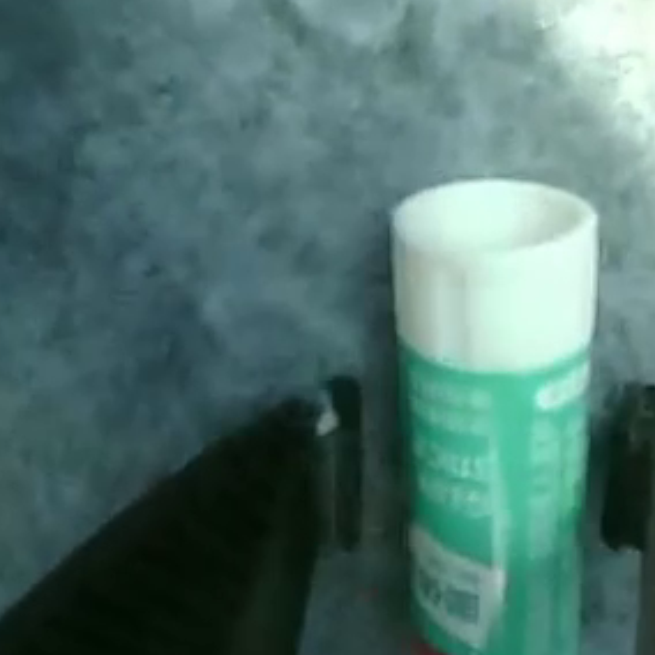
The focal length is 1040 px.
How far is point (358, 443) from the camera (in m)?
0.12
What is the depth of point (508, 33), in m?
0.10
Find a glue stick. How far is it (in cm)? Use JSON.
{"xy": [490, 254], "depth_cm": 9.7}
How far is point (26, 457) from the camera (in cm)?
12.0
